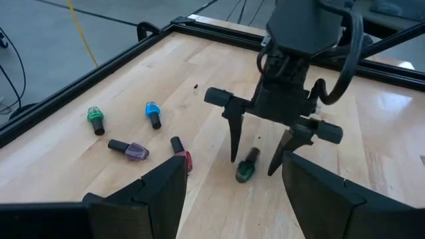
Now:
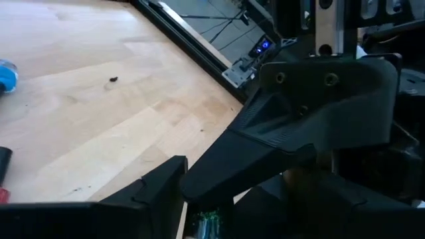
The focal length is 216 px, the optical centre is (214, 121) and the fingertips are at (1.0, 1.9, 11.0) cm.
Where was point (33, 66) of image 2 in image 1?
[157, 99]
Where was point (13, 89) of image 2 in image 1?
[160, 112]
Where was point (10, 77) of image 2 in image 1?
[156, 108]
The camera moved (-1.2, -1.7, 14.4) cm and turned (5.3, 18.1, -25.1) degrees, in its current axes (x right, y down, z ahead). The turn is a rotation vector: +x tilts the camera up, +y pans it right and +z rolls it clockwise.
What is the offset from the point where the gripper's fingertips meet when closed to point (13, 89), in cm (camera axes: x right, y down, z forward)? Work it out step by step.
Match in image 1: (160, 112)
Lens distortion: small
With the camera's turn undone = (160, 112) rotated by (-5.3, -18.1, 25.1) degrees = (87, 90)
Disparity in x = 87 - 13 = 74 px
Pixels from centre = 87 - 214 = -127 px
Depth = (focal length * move right - pixels from centre * move ahead) / disparity = (216 * (-1.2) - (-127) * 14.4) / 74 = (-259.2 - (-1828.8)) / 74 = 1569.6 / 74 = 21.2 cm
Right of the camera: about -20.0 cm
Down from the camera: about -3.2 cm
Offset = (right, down, depth) - fingertips = (-20.0, -3.2, 21.2) - (1.0, 1.9, 11.0) = (-21.0, -5.1, 10.2) cm
Is that point where the fingertips would close? no
